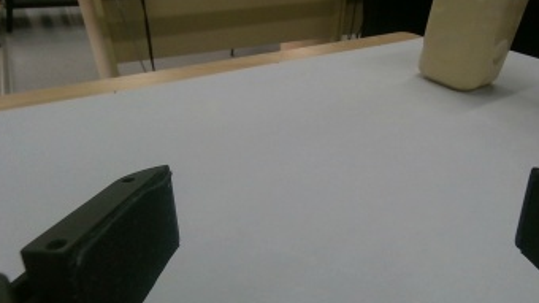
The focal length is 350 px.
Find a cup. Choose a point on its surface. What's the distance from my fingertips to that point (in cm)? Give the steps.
Where the fingertips would meet: pixel (341, 180), depth ≈ 11.2 cm
Cup: pixel (477, 10), depth ≈ 36.4 cm
Ahead = object depth - fingertip depth = 36.4 - 11.2 = 25.2 cm
Right of the fingertips ≈ 16.8 cm
Down from the fingertips ≈ -17.7 cm
Straight-line distance = sqrt(ahead^2 + right^2 + down^2) = sqrt(25.2^2 + 16.8^2 + (-17.7)^2) = 35.1 cm
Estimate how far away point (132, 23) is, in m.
1.35
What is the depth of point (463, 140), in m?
0.32
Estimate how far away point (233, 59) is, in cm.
50.8
